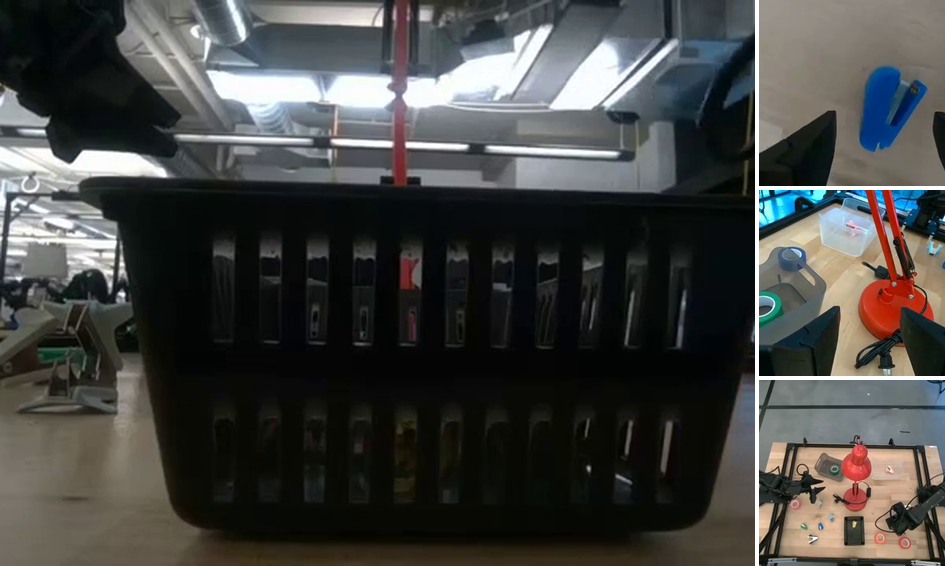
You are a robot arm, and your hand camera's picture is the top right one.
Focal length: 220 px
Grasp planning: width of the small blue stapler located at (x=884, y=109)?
0.023 m.
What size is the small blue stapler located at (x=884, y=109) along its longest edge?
0.035 m.
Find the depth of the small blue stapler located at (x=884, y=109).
0.102 m.
